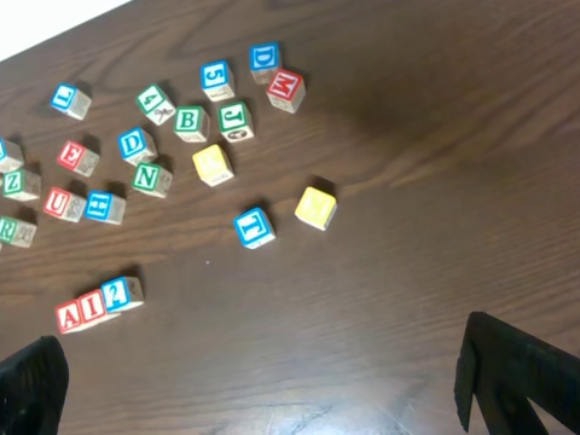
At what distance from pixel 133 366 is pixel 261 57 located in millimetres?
359

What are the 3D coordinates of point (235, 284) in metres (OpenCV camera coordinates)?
(-0.058, 0.070, 0.405)

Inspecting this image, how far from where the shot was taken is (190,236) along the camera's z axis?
423mm

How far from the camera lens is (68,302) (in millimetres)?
398

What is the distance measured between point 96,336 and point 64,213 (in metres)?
0.144

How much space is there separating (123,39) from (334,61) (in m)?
0.277

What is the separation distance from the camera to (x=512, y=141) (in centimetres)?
39.1

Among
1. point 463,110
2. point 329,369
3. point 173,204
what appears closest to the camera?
point 329,369

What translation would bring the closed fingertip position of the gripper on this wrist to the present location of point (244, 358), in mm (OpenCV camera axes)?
(-36, 107, 296)

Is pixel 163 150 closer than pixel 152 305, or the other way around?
pixel 152 305

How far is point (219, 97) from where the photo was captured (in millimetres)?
439

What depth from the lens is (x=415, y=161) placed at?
0.401 meters

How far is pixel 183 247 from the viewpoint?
422 mm

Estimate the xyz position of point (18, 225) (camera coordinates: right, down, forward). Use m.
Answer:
(-0.320, 0.009, 0.431)

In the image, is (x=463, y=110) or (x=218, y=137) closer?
(x=463, y=110)

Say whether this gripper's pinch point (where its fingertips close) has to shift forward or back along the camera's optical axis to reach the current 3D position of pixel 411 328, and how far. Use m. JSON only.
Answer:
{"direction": "forward", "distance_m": 0.279}

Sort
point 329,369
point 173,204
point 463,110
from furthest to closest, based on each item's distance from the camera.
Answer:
point 173,204 → point 463,110 → point 329,369

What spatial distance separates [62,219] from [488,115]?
0.485 metres

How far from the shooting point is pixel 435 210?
38.9 centimetres

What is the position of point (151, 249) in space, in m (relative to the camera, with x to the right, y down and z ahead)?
(-0.156, 0.036, 0.427)

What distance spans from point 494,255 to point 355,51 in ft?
0.824

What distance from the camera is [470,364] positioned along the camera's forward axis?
96mm

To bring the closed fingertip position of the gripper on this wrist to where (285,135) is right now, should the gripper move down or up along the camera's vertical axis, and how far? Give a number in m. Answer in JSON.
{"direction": "up", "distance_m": 0.123}

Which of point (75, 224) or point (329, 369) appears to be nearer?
point (329, 369)

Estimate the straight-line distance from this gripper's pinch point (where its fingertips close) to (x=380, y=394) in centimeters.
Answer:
31.3

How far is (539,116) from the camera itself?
392mm

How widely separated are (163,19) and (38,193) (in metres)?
0.273
